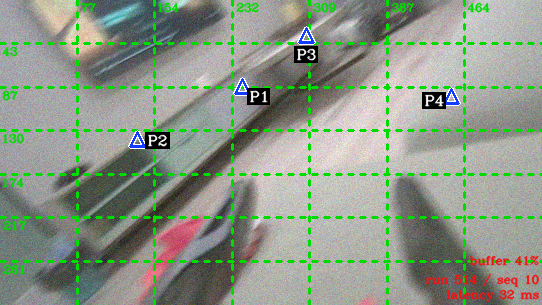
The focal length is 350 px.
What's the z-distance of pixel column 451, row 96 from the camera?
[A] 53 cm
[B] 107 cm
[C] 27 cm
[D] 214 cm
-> A
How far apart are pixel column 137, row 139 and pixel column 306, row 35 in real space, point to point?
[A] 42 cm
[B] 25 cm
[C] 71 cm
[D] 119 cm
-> D
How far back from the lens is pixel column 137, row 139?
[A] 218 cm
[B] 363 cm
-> A
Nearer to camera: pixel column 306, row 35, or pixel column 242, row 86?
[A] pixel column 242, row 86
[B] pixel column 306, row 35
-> B
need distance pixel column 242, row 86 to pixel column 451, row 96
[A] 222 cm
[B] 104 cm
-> A
